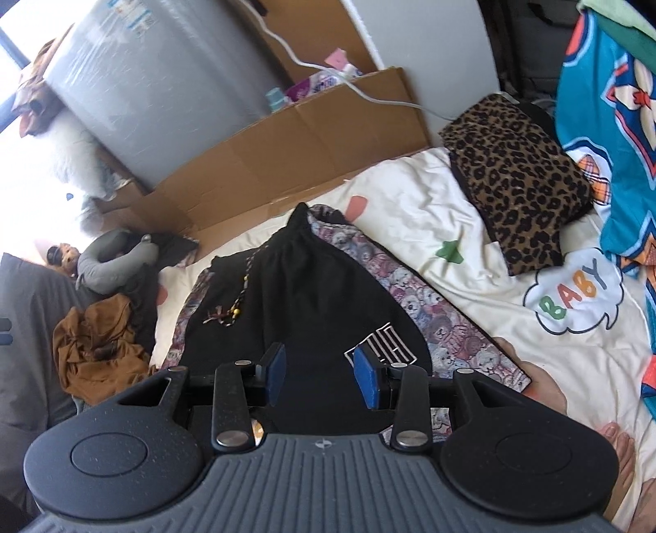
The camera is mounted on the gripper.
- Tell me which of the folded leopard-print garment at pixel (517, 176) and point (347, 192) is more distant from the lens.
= point (347, 192)
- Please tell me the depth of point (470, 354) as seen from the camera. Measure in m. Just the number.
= 0.358
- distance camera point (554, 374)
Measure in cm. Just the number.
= 28.9
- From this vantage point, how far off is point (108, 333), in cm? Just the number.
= 65.1
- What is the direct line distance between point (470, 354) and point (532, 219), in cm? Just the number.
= 21.9
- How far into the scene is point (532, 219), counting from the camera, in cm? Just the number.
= 36.7
